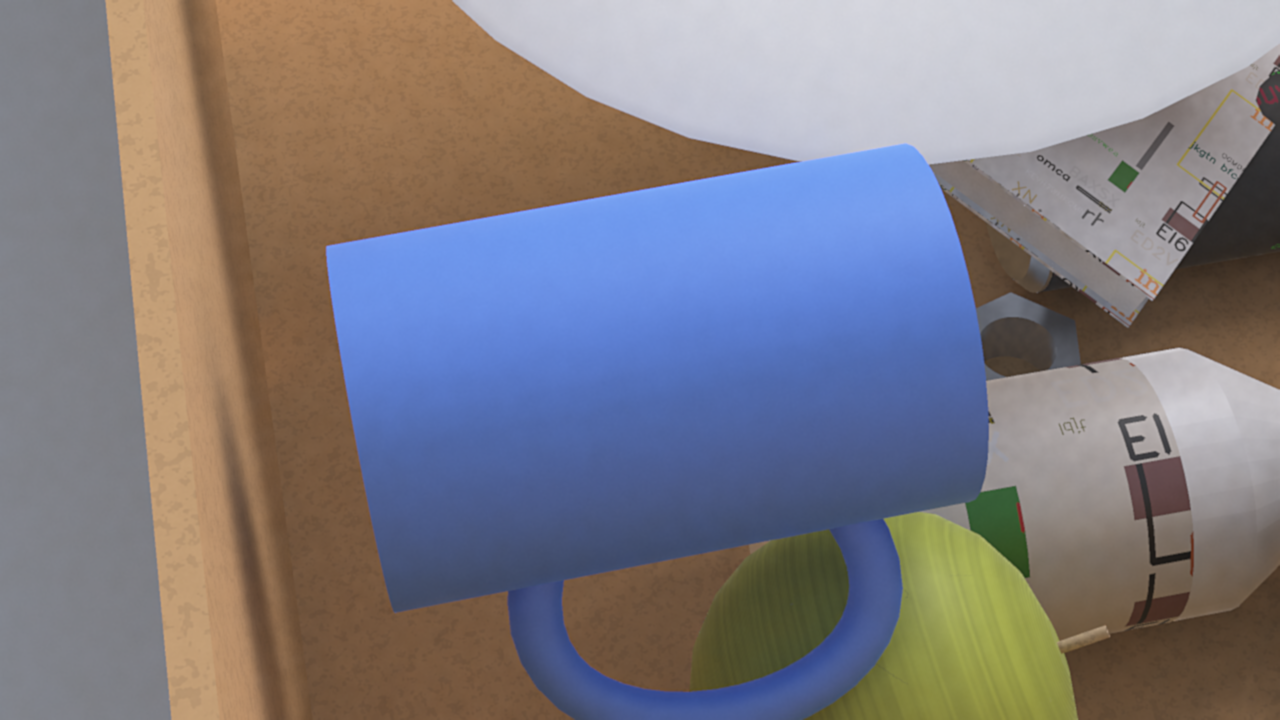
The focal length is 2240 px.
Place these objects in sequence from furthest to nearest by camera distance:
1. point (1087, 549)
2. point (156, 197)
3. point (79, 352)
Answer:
point (79, 352)
point (1087, 549)
point (156, 197)

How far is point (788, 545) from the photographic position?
1.473 feet

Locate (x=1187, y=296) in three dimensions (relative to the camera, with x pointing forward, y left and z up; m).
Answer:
(0.615, -0.150, 0.017)

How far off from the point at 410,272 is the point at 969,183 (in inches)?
8.45

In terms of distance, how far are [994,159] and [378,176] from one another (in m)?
0.186

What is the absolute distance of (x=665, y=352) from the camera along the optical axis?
376 mm

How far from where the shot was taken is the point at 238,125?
656 millimetres

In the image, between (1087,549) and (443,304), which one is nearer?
(443,304)

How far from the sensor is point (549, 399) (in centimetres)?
37.4

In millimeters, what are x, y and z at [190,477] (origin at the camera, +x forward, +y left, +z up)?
(316, 63, -17)

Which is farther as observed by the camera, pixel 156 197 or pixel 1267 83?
pixel 1267 83

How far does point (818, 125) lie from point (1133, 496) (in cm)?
12.0

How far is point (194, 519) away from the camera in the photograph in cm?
31.2

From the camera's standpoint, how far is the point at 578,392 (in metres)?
0.374

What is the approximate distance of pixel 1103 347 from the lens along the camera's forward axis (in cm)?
60.4

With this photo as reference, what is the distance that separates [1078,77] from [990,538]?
109 mm

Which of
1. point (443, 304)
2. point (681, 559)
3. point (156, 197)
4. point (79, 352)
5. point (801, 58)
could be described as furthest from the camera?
point (79, 352)

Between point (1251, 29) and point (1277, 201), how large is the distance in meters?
0.150

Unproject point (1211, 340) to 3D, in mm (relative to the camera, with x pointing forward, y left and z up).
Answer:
(605, -154, 5)

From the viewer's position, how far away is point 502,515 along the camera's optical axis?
1.240 feet

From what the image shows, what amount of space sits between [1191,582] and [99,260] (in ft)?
1.020

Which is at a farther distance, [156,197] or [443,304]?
[443,304]

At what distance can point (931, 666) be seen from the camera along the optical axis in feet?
1.384
